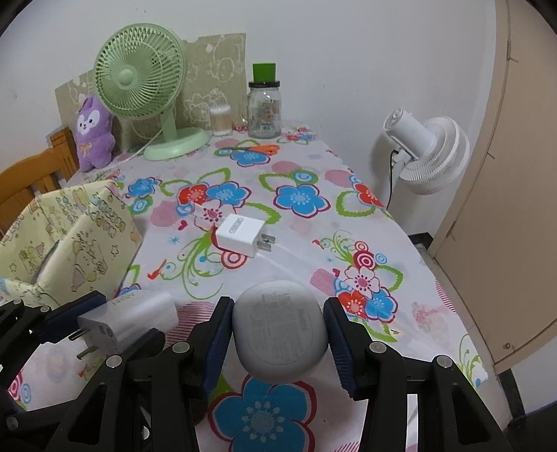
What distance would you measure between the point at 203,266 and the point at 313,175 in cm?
24.6

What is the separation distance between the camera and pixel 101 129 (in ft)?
1.437

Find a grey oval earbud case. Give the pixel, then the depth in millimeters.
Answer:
(278,330), 96 millimeters

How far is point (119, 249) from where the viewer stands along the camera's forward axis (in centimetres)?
21.7

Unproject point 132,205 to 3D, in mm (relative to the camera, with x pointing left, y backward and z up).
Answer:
(244, -334, 38)

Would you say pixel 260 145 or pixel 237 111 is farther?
pixel 237 111

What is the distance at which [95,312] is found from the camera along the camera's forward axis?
10.0 centimetres

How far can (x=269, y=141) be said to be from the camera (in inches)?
20.52

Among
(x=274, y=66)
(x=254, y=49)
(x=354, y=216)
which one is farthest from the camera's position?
(x=254, y=49)

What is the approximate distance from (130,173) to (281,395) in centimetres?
50.4

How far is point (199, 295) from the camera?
0.216 m

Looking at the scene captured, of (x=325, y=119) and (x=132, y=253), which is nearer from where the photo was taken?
(x=132, y=253)

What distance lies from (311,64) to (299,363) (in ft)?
2.305

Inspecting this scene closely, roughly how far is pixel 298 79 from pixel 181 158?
15.74 inches

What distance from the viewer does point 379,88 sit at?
61.6 cm

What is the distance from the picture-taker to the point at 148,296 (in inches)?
5.05

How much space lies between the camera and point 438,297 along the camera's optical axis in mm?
209

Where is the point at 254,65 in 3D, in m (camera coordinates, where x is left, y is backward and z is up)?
(0.053, -0.425, 0.360)
